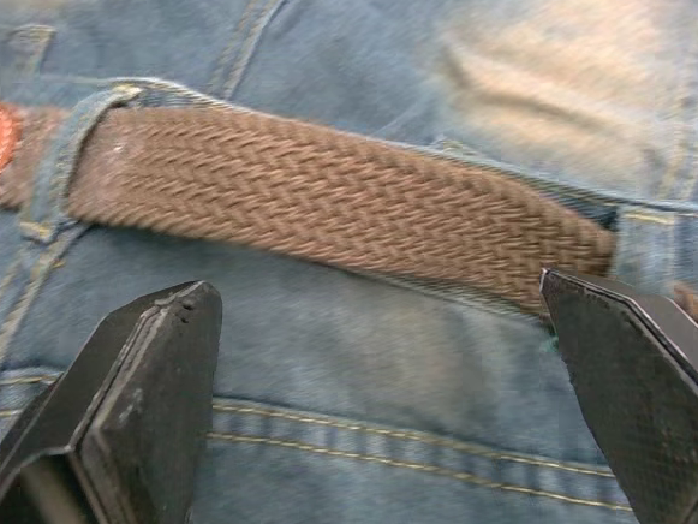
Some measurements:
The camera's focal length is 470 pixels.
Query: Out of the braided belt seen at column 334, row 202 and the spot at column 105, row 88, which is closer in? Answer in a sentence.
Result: The braided belt seen at column 334, row 202 is in front.
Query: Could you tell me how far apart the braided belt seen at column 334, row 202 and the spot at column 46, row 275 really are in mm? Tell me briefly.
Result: Around 71 millimeters.
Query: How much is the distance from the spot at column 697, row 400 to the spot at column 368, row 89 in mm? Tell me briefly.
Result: Roughly 112 millimeters in a straight line.
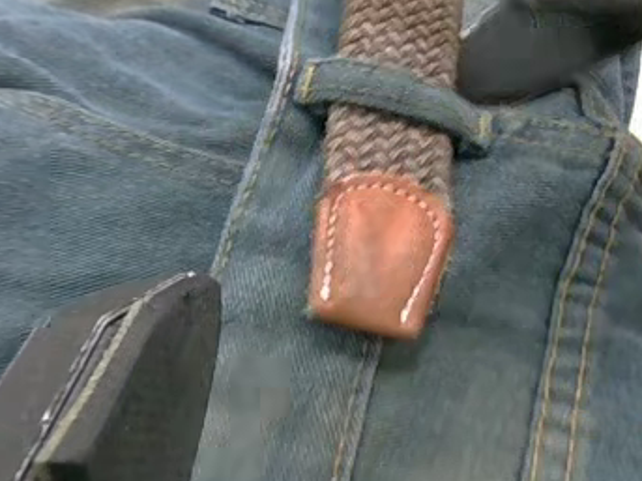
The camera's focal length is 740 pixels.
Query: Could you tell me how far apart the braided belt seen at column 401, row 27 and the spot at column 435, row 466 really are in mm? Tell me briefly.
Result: Around 120 millimeters.
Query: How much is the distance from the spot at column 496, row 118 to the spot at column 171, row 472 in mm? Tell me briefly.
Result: Roughly 165 millimeters in a straight line.
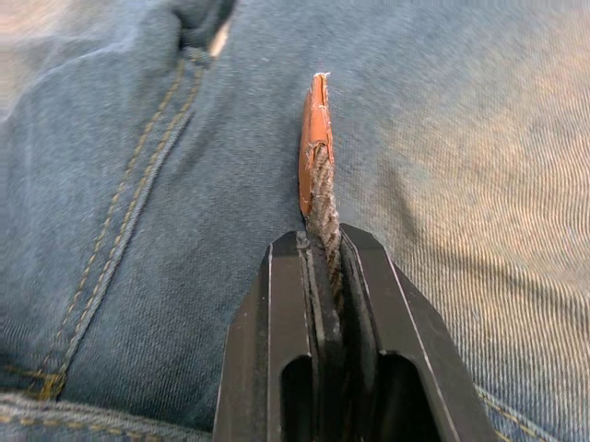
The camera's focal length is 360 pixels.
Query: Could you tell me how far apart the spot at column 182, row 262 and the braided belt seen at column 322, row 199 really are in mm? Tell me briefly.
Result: Around 49 millimeters.
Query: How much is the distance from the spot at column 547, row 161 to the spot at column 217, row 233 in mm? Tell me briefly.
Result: Roughly 113 millimeters in a straight line.
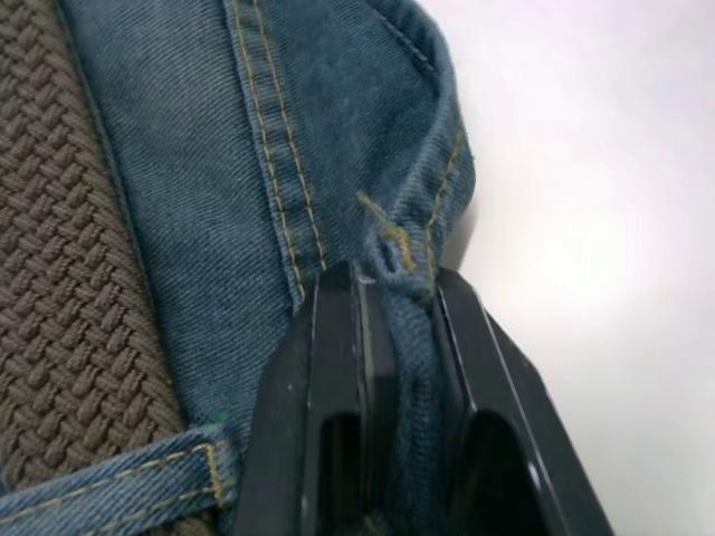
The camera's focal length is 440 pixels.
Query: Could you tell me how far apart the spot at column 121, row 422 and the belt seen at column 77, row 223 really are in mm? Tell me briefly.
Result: Around 45 millimeters.
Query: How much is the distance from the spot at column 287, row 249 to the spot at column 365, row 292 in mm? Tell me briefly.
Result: Roughly 35 millimeters in a straight line.
